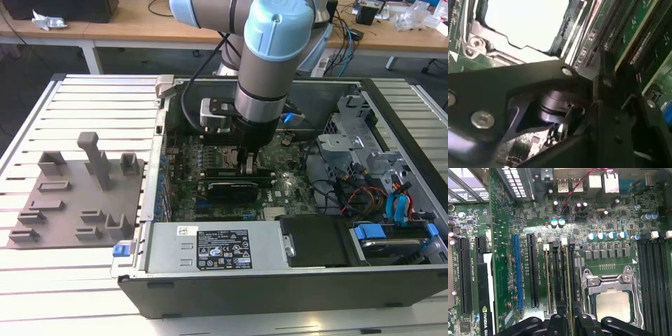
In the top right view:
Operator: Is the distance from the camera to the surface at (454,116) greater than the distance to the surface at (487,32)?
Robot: No.
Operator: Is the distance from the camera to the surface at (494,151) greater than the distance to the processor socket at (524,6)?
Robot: No.
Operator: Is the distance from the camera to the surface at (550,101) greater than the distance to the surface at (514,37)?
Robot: No.
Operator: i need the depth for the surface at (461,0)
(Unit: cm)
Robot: 17 centimeters.
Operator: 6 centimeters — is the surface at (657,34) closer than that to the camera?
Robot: No.
